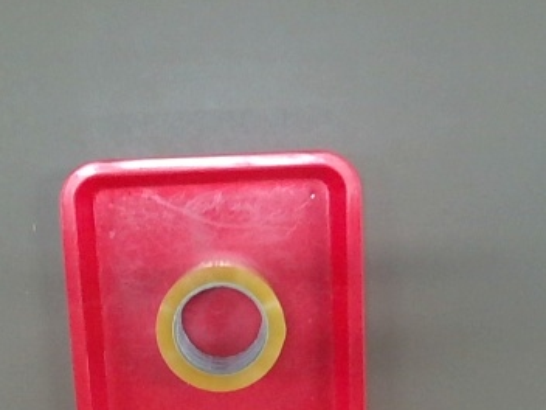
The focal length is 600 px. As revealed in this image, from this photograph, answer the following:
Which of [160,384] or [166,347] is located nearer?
[166,347]

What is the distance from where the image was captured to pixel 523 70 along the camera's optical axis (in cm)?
57.0

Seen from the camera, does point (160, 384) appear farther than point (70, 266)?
Yes

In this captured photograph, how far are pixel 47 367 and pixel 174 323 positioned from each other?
14.7cm

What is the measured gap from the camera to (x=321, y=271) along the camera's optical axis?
1.841 ft

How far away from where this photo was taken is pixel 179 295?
504 millimetres

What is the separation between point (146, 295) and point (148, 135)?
0.147 metres

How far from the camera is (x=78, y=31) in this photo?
1.784 feet

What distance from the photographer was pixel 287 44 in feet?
1.823

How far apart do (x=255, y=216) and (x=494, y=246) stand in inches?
8.89

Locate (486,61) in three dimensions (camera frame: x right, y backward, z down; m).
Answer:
(0.192, -0.568, -0.128)

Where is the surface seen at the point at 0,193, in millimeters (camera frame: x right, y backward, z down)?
(-251, -542, -11)

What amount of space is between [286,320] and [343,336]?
0.055 metres

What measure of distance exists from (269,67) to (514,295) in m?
0.313

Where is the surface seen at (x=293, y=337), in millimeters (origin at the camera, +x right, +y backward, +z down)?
(19, -562, 126)

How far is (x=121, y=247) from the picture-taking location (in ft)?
1.803

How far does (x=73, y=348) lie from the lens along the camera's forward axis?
521 mm

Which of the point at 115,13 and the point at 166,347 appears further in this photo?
the point at 115,13

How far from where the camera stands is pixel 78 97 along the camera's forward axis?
1.787 feet

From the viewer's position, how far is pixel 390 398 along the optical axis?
570mm

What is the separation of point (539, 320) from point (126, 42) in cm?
46.3
